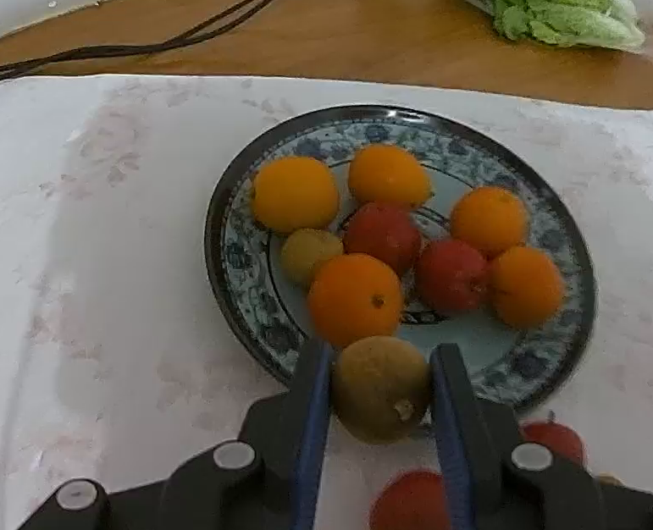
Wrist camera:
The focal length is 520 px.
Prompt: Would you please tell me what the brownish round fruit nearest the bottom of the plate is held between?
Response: The two gripper fingers

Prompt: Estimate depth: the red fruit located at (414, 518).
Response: 0.144m

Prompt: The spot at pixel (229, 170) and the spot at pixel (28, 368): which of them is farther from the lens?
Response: the spot at pixel (229, 170)

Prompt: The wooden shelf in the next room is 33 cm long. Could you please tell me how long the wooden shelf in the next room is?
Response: The wooden shelf in the next room is 33 cm long.

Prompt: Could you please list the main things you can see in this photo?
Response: There are orange, yellow, red and brownish round fruits, a patterned plate, a pale cloth, a leafy green vegetable, dark cords, a wooden surface and a black gripper.

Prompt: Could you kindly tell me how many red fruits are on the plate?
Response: There are two red fruits on the plate.

